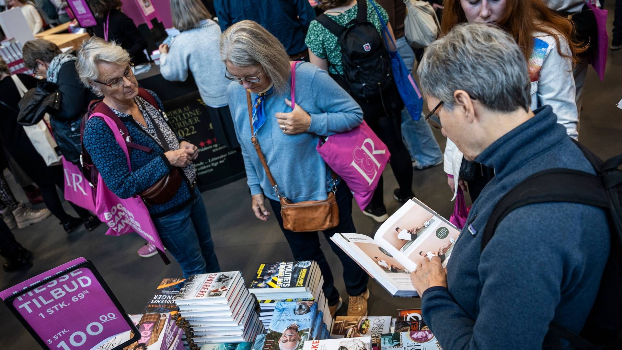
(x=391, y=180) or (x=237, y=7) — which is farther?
(x=391, y=180)

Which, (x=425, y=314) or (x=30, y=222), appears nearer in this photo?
(x=425, y=314)

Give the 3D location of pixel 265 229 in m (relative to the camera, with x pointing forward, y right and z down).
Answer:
(3.92, -0.40, 0.48)

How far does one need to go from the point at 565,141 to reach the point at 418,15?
268 centimetres

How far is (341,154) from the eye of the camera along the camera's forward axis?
2080mm

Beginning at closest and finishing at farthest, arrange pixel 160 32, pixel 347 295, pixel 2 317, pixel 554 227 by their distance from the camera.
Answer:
pixel 554 227, pixel 347 295, pixel 2 317, pixel 160 32

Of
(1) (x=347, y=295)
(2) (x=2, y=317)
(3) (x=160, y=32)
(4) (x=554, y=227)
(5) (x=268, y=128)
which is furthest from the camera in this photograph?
(3) (x=160, y=32)

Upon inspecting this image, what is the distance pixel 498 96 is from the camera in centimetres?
98

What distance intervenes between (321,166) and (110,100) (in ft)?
3.63

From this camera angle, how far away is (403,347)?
1.70 metres

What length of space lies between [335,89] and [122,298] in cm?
262

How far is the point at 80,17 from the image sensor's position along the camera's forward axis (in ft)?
13.1

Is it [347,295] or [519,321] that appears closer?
[519,321]

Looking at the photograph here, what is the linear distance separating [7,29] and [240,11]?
14.6ft

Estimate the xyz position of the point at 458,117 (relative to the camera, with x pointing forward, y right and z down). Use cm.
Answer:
(105, 35, -14)

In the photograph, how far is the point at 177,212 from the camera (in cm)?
247

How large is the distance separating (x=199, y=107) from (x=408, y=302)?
2.71m

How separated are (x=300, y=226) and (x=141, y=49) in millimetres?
2887

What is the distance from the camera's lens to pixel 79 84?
298 centimetres

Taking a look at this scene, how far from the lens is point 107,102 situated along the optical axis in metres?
2.21

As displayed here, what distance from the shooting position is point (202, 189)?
472 cm

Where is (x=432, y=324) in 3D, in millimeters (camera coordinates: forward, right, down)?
(1158, 320, 393)

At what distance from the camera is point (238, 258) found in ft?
12.0
